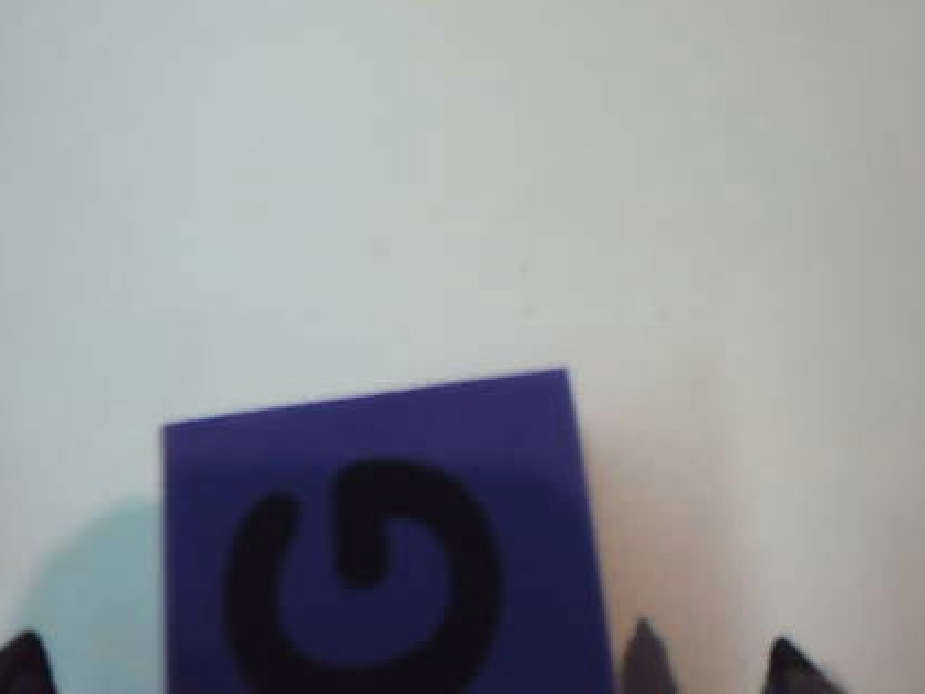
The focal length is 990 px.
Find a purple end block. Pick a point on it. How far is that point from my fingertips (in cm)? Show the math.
Where the fingertips would meet: at (400, 674), depth ~ 9.5 cm
Purple end block: at (387, 622), depth ~ 11.2 cm
Forward = object depth - fingertip depth = 11.2 - 9.5 = 1.7 cm
Right of the fingertips ~ -0.3 cm
Down from the fingertips ~ 0.1 cm
Distance = sqrt(forward**2 + right**2 + down**2) = sqrt(1.7**2 + (-0.3)**2 + 0.1**2) = 1.7 cm
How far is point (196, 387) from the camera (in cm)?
17.3
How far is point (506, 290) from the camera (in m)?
0.18
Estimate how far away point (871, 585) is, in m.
0.16
